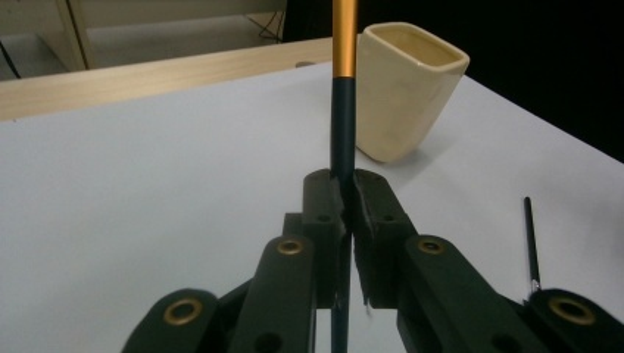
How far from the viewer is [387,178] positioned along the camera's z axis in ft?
1.034

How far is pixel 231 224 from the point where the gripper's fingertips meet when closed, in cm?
14.3

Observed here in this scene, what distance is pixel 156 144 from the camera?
27.3cm

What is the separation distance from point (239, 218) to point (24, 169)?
15.6 centimetres

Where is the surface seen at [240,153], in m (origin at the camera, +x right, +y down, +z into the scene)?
(-0.065, -0.021, 0.290)

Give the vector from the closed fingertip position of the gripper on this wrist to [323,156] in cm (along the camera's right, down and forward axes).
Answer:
(0.1, -2.8, 20.2)

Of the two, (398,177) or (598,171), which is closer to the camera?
(398,177)

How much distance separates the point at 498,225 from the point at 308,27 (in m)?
1.207

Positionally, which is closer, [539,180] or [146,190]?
[146,190]

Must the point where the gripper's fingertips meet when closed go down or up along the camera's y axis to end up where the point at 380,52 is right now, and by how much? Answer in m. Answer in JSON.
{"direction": "up", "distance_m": 0.112}

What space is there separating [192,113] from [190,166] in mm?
74

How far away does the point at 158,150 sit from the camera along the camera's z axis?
0.269m

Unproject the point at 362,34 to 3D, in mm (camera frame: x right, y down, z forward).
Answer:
(43, -124, 276)

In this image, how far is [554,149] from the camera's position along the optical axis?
445mm

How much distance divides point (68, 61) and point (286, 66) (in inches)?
50.14

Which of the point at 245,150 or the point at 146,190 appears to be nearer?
the point at 146,190

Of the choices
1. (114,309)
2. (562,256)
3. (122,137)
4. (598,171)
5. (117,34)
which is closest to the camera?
(114,309)

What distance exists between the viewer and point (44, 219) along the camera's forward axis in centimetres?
20.5

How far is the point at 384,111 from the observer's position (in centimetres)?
28.5

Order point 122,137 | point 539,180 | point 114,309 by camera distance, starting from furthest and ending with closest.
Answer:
point 539,180
point 122,137
point 114,309

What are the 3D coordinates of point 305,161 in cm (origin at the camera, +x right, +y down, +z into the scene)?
(-0.7, -1.5, 30.4)

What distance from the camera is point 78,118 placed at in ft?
0.897

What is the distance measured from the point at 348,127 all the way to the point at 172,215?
0.606 ft

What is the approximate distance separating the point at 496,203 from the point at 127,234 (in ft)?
1.099

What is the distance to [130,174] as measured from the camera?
246 mm

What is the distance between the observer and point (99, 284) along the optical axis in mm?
186

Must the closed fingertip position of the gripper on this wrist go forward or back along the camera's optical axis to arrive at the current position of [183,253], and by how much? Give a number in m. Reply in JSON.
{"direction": "forward", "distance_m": 0.098}
